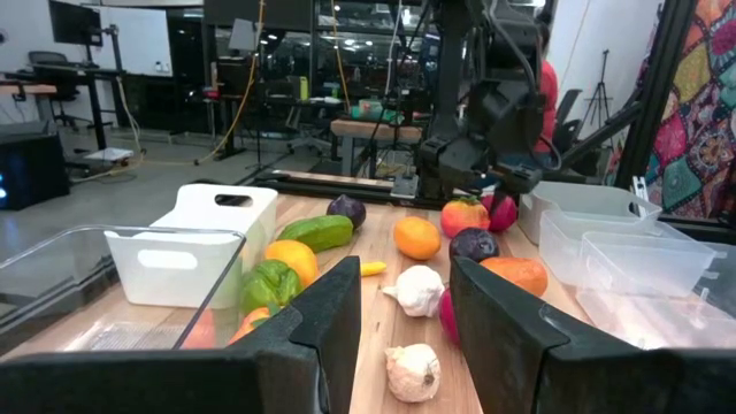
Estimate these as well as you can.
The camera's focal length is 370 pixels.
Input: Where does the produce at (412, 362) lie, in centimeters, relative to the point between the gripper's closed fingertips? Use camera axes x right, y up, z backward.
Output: (2.2, -10.1, -18.7)
